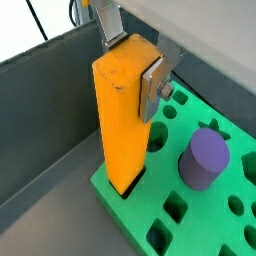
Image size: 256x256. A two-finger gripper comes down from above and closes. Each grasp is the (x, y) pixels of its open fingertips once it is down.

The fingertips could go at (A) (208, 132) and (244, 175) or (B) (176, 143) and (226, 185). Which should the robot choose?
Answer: B

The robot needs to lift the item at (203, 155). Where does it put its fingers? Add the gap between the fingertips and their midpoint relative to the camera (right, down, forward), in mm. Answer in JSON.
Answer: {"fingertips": [[180, 142], [223, 186]], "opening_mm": 71, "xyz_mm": [109, 38, 225]}

